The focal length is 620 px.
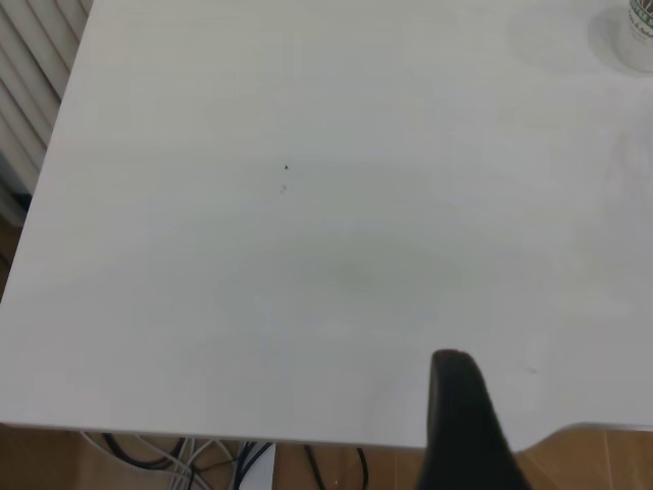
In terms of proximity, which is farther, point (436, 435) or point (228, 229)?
point (228, 229)

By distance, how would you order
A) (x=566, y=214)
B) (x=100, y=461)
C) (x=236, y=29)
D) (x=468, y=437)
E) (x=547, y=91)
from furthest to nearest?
(x=100, y=461), (x=236, y=29), (x=547, y=91), (x=566, y=214), (x=468, y=437)

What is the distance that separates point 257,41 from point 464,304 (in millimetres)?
328

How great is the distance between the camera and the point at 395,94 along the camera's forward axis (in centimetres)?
58.4

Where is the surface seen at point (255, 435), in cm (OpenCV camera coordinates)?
(-5.7, 13.4, 46.0)

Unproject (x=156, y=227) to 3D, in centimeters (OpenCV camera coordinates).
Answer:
(-15.0, -2.2, 53.1)

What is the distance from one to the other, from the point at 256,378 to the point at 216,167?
0.19 meters

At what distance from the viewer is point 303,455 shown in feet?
4.05

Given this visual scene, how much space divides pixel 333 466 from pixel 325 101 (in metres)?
0.85

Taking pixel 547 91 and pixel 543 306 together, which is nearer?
pixel 543 306

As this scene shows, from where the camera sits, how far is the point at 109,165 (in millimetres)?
558

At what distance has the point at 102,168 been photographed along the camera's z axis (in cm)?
55.7

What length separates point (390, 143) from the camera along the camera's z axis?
56.1cm

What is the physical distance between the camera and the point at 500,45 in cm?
60.4

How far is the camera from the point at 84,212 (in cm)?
53.9

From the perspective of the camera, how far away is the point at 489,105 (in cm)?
57.5

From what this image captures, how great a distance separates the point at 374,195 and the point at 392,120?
0.08 metres

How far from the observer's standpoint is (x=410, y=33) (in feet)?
2.01

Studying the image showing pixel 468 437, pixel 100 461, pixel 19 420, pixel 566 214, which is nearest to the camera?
pixel 468 437

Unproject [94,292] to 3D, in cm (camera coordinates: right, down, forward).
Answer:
(-19.3, 3.2, 50.8)

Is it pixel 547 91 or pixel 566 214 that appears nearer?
pixel 566 214

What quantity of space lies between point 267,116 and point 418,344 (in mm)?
252

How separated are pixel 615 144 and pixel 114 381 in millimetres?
463
